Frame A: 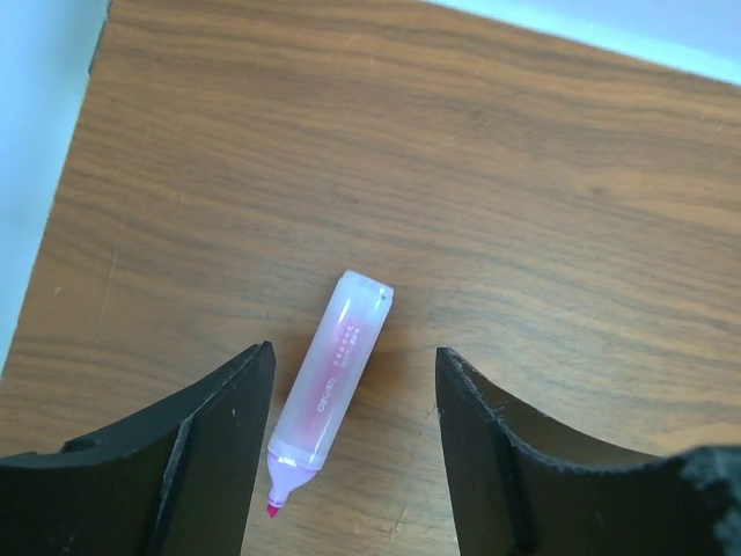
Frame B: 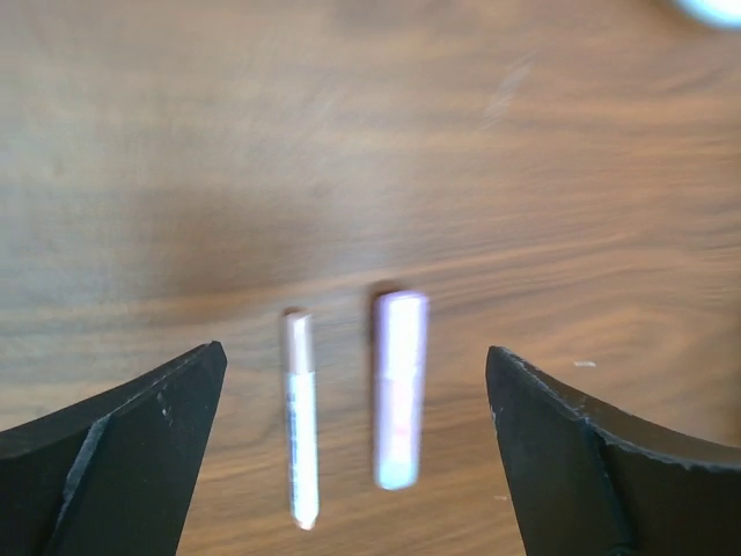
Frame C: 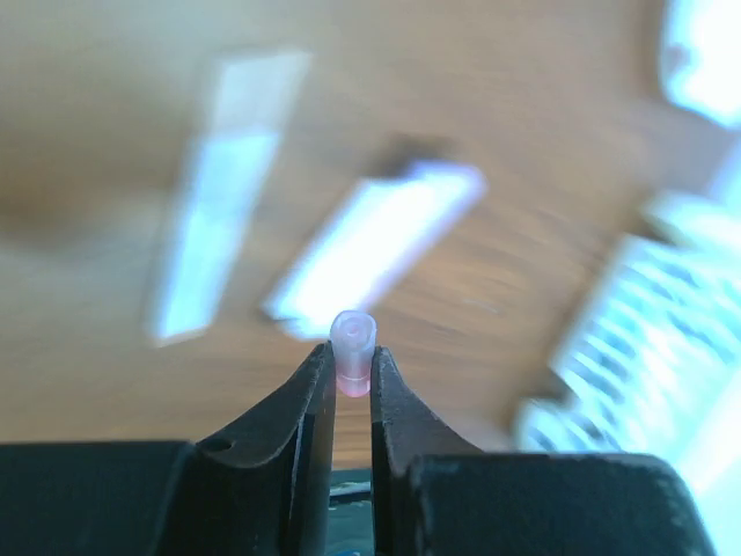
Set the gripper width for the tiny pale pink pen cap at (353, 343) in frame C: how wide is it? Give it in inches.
0.4 inches
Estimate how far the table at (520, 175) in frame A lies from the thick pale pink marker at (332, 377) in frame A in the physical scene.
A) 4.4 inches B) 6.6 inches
A
